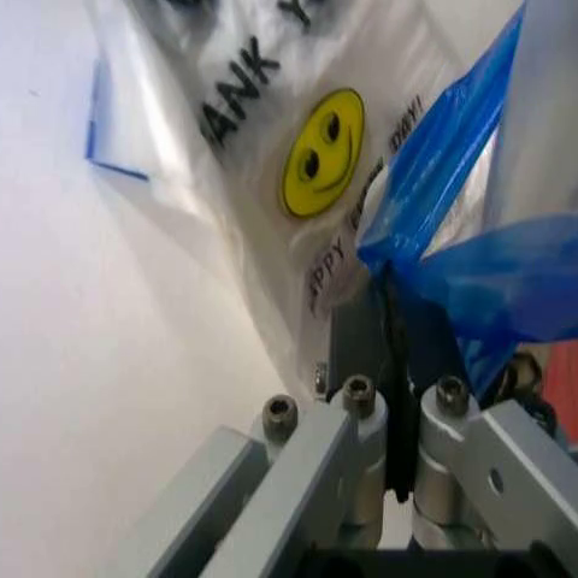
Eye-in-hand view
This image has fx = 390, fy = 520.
I'm wondering whether the yellow smiley is less wide than 40 millimeters. Yes or no?
Answer: no
So how far away from us is the yellow smiley in this picture? Give it in millimetres. Use a full sentence.
Answer: Seen from the camera, the yellow smiley lies at a depth of 365 millimeters.
